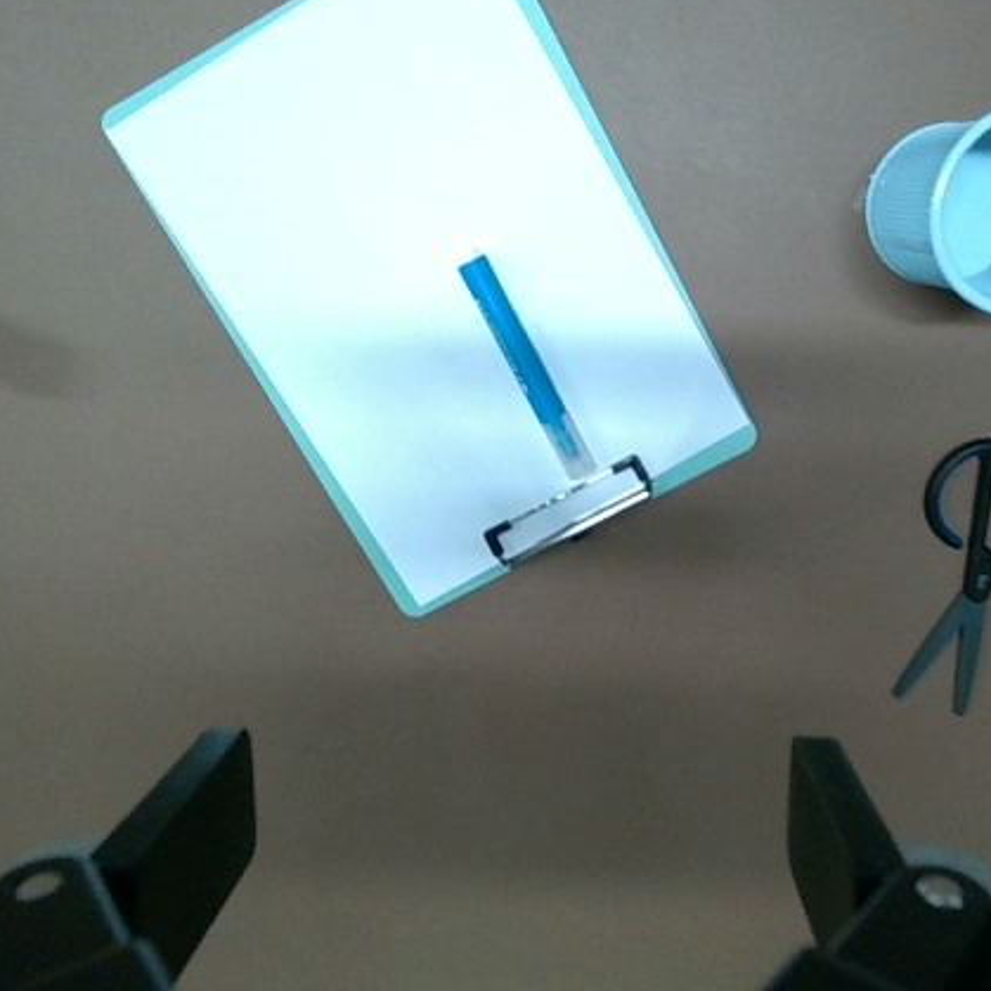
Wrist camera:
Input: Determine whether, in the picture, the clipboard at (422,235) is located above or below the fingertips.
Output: Above
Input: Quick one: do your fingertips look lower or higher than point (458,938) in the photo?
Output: Higher
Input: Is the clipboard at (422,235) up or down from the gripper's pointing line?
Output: Up
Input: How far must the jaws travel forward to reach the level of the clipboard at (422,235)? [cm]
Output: Approximately 33 cm
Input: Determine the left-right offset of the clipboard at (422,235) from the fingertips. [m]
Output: 0.07 m left
